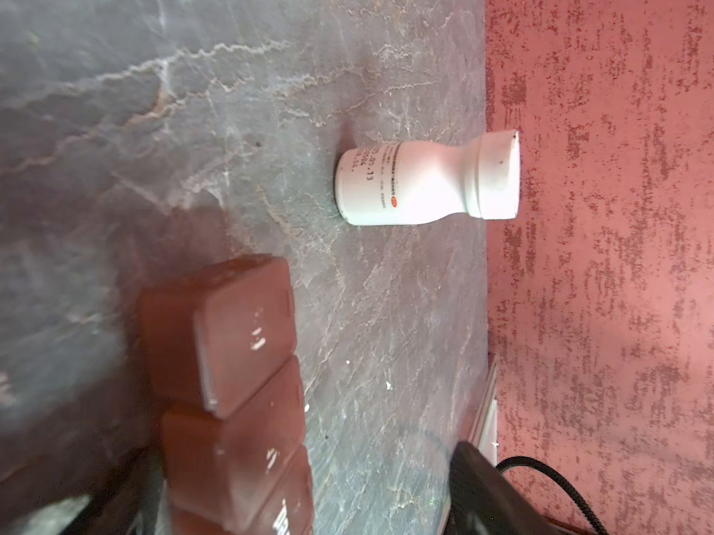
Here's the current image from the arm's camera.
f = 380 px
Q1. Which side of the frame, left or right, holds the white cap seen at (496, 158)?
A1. right

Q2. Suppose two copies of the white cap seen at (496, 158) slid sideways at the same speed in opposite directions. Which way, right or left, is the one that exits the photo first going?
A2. right

